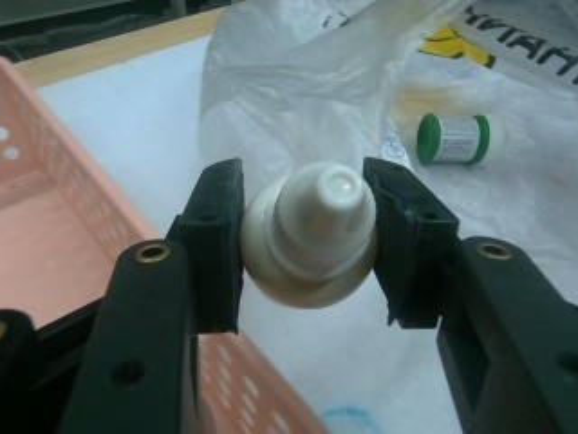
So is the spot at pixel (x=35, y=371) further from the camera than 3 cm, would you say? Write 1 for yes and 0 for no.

1

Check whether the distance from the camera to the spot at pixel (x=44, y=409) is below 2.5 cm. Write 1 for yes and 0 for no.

0

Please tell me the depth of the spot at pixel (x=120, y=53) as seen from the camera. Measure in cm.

42.5 cm

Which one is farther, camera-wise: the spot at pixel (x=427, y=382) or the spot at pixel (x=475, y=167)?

The spot at pixel (x=475, y=167)

